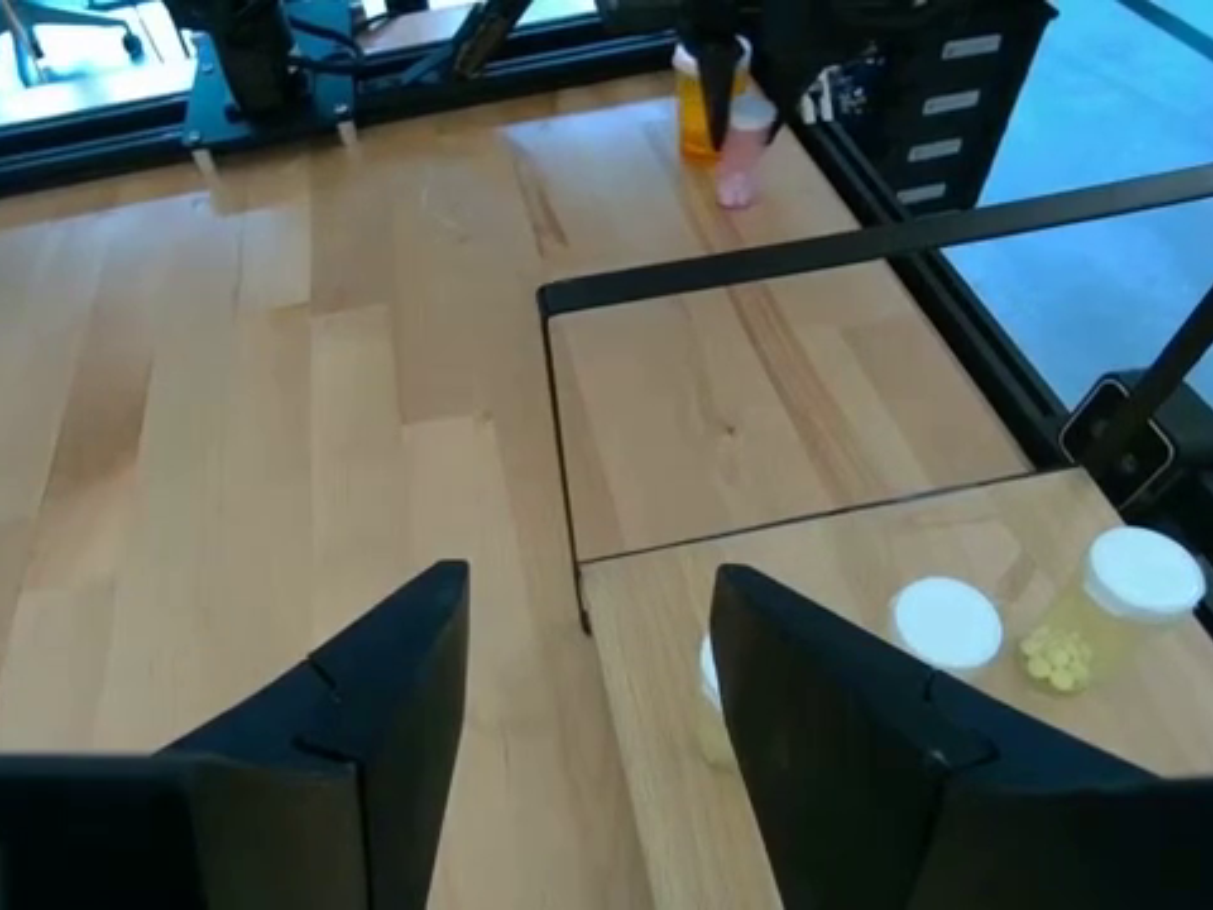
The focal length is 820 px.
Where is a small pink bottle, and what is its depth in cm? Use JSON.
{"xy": [751, 109], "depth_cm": 45.7}
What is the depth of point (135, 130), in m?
0.638
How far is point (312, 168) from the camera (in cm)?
59.0
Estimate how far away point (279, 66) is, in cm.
58.1
